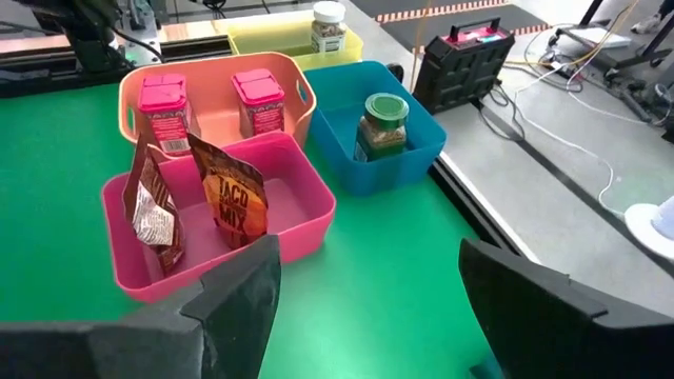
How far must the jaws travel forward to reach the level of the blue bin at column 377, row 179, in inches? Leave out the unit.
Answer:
10.8
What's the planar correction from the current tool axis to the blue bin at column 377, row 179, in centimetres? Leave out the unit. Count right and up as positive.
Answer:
[3.0, -6.9]
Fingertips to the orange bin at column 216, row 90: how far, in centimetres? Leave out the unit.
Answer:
42.4
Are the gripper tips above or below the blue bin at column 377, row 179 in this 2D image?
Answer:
below
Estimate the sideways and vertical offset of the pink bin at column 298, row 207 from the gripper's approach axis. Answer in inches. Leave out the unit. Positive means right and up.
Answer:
[-2.3, -3.9]
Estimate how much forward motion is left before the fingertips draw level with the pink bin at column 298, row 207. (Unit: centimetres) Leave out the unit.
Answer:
26.1
